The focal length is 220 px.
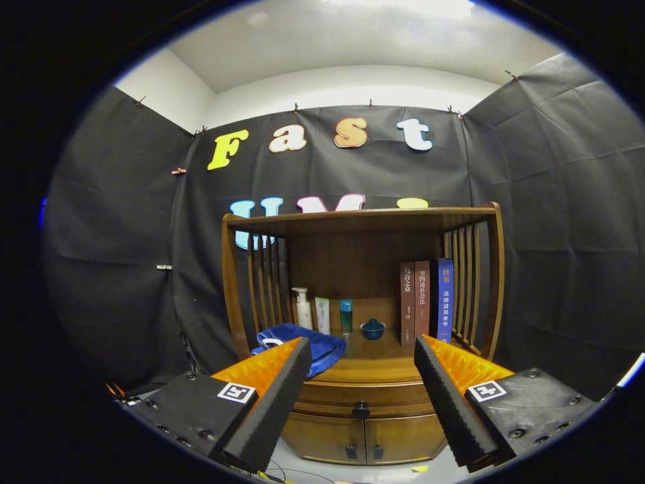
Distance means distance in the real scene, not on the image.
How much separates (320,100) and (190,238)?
55.05 inches

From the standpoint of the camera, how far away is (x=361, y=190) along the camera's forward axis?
1.12 meters

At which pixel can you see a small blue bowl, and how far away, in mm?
[372, 329], 576 mm

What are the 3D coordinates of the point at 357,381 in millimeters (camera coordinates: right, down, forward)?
(55, 325, 359)

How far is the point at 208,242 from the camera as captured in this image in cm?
122.3

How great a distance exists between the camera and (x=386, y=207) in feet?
3.56

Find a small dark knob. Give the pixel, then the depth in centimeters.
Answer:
[361,409], 31.1 centimeters

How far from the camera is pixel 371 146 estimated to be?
45.52 inches

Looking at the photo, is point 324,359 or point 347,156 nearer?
point 324,359

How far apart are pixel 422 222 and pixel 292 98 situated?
1.60 metres

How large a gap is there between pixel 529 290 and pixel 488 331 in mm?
613

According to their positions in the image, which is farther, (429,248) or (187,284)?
(187,284)

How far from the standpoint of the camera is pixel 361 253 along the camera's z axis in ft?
2.39

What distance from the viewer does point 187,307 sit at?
46.63 inches

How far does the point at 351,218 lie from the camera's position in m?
0.41

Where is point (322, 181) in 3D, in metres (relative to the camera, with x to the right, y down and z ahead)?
(-0.007, -0.376, 1.166)

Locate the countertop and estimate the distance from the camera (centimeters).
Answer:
[372,366], 41.9 centimeters

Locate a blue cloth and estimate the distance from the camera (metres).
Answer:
(326, 351), 0.451 metres

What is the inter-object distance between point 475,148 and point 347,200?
2.946ft

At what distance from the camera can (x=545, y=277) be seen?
52.0cm
